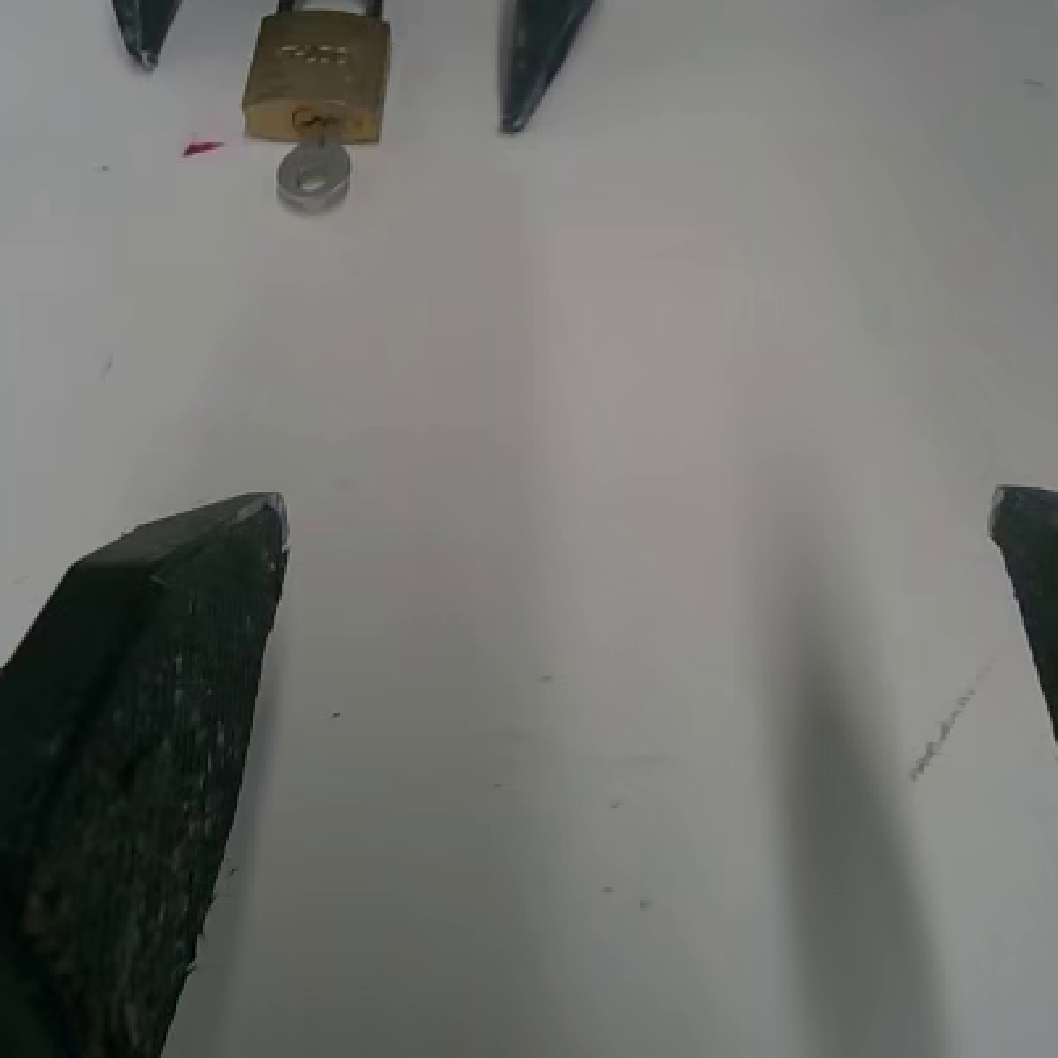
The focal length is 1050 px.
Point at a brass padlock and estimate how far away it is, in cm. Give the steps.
Position in the image: (319, 59)
Edges: (255, 44), (388, 62)
Span in pixels = √((388 − 255)² + (62 − 44)²) = 134 px
True span ≈ 2.3 cm
Depth = focal length × true span / span in pixels = 1050 × 2.3 / 134 = 18.0 cm
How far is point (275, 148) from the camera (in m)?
0.180
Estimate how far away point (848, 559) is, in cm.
15.0
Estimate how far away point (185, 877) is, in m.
0.075
